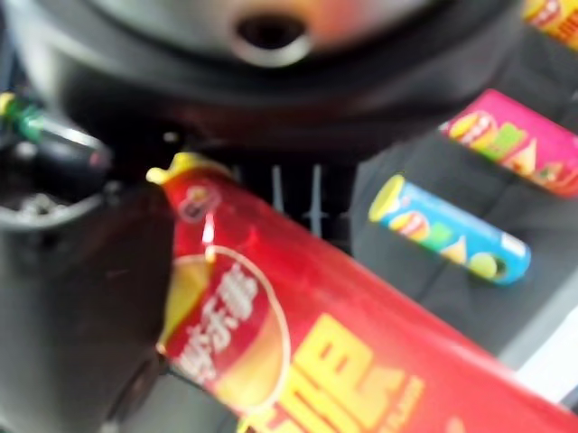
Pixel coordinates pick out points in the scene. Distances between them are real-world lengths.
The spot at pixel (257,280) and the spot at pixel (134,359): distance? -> 1.6 inches
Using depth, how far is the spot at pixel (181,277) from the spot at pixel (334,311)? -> 1.8 inches
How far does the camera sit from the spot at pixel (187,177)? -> 3.3 inches
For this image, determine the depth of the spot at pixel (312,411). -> 2.8 inches
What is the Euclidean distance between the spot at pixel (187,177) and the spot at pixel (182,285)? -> 1.3 inches
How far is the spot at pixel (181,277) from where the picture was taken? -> 3.1 inches
